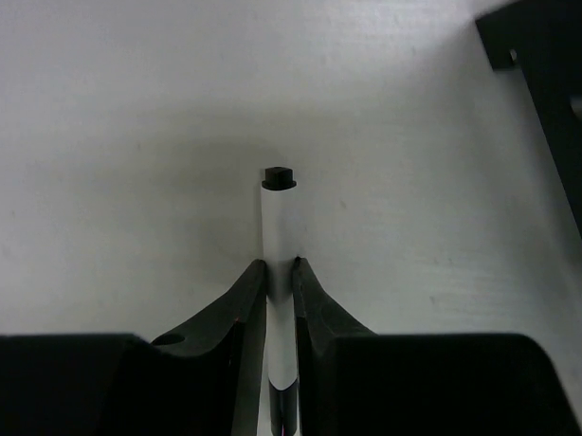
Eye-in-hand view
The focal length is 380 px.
> what is distance between the point at (485,231) and the white marker near (277,226)
approx. 8.2 cm
> depth from camera for the white marker near (277,226)
approx. 13.7 cm
> What depth does the camera see the point at (245,390) at?
approx. 8.2 cm
> At what distance from the camera does the point at (221,66) appear?
approx. 13.1 cm
> Can you measure the point at (245,390) to the point at (459,42)?
approx. 12.6 cm
> Let me know the depth of the point at (485,231).
approx. 14.5 cm
